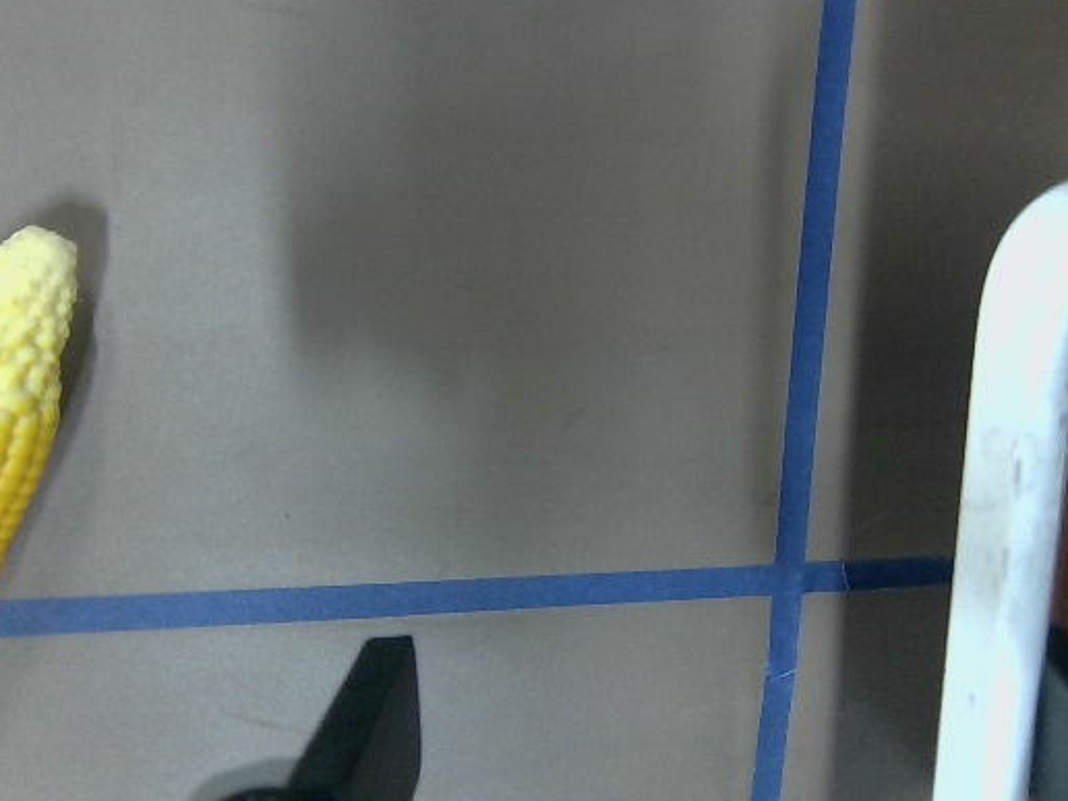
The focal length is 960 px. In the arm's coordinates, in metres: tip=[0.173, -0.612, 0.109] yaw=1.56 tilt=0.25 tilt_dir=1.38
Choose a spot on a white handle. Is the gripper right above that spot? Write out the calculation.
White handle: pixel (1052, 257)
Spot straight below the gripper: (574, 451)
Gap right in the picture ≈ 0.045 m
Gap up in the picture ≈ 0.066 m
Picture right, in the arm's axes = (cos(yaw), sin(yaw)) = (cos(1.56), sin(1.56)) = (0.011, 1.000)
Picture up, in the arm's axes = (-sin(yaw), cos(yaw)) = (-1.000, 0.011)
Move = gap right × picture right + gap up × picture up = 0.045 × (0.011, 1.000) + 0.066 × (-1.000, 0.011) = (-0.066, 0.046) m
New position = tip + move = (0.173, -0.612) + (-0.066, 0.046) = (0.107, -0.566) m
Distance to move = √((-0.066)² + 0.046²) = 0.080 m
Lined up (within 0.02 m)? 0.080 ≥ 0.02, so no
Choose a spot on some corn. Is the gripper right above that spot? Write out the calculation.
Corn: pixel (17, 294)
Spot straight below the gripper: (574, 451)
Gap right in the picture ≈ -0.125 m
Gap up in the picture ≈ 0.055 m
Picture right, in the arm's axes = (cos(yaw), sin(yaw)) = (cos(1.56), sin(1.56)) = (0.011, 1.000)
Picture up, in the arm's axes = (-sin(yaw), cos(yaw)) = (-1.000, 0.011)
Move = gap right × picture right + gap up × picture up = -0.125 × (0.011, 1.000) + 0.055 × (-1.000, 0.011) = (-0.056, -0.124) m
New position = tip + move = (0.173, -0.612) + (-0.056, -0.124) = (0.117, -0.736) m
Distance to move = √((-0.056)² + (-0.124)²) = 0.136 m
Lined up (within 0.02 m)? 0.136 ≥ 0.02, so no
